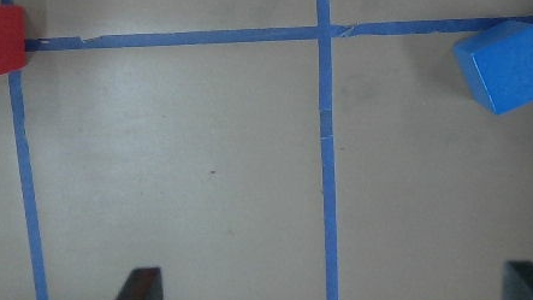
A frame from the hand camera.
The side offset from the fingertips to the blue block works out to 0.137 meters right.
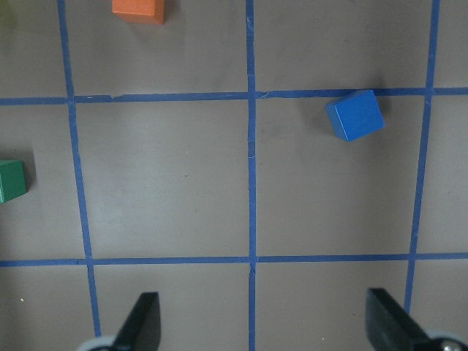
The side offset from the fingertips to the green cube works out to 0.315 meters left.
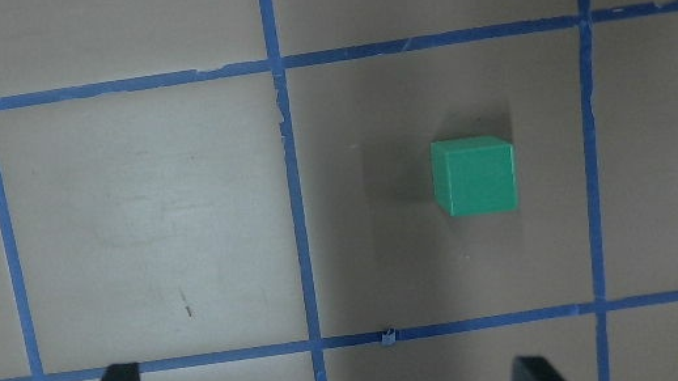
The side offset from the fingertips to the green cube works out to 0.129 meters right.
